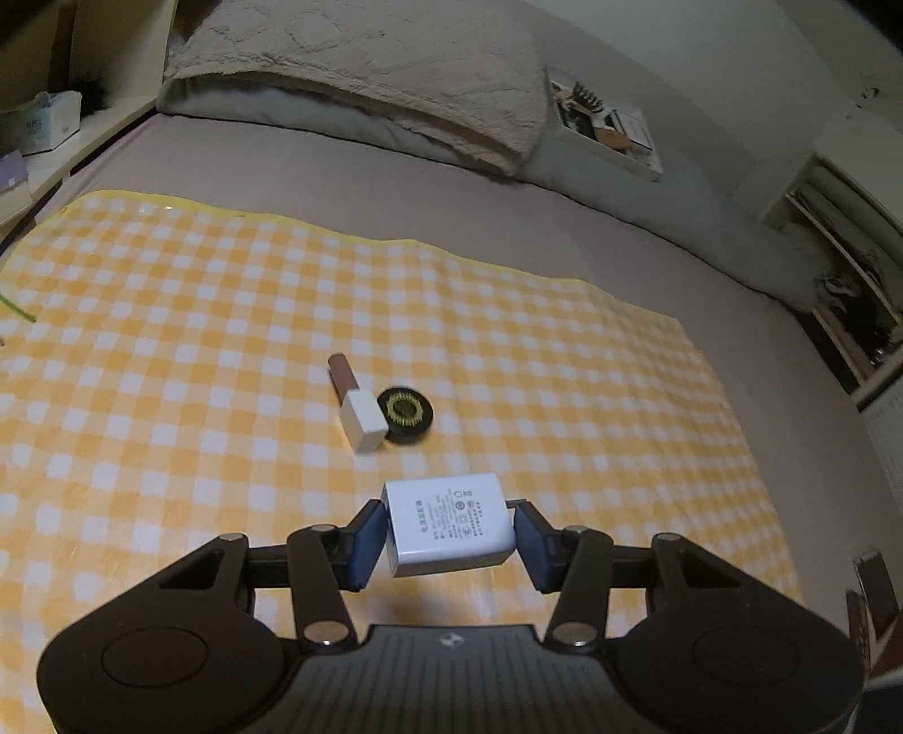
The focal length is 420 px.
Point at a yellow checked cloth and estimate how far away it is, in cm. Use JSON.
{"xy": [169, 367], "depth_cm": 28.4}
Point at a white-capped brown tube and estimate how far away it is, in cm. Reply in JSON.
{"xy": [353, 409], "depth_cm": 31.5}
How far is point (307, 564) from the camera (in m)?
0.084
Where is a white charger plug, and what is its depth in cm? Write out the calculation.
Pixel: (448, 528)
Endpoints: (445, 476), (455, 571)
Size in the image = sqrt((455 - 445)^2 + (571 - 476)^2) = 96 px
Physical size: about 3.4 cm
Distance from the camera = focal length * physical size / size in the image = 420 * 3.4 / 96 = 14.9 cm
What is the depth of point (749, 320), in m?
0.903
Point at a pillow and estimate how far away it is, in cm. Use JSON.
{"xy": [367, 84], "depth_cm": 55.9}
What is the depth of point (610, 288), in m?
0.654
